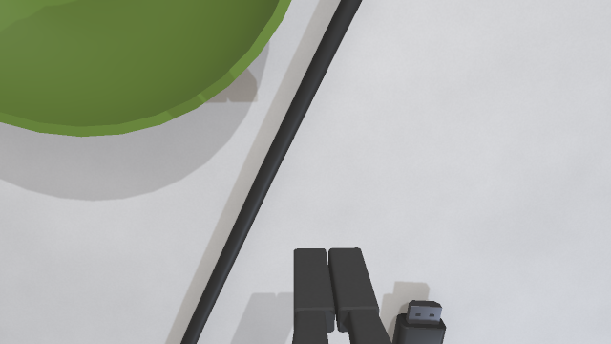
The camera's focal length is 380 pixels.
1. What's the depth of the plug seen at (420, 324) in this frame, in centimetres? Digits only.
16.8
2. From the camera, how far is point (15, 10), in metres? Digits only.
0.125
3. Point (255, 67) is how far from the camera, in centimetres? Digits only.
14.0
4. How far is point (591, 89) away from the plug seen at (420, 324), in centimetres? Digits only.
11.7
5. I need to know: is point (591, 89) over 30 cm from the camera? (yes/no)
no
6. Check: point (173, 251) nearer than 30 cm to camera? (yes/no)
yes
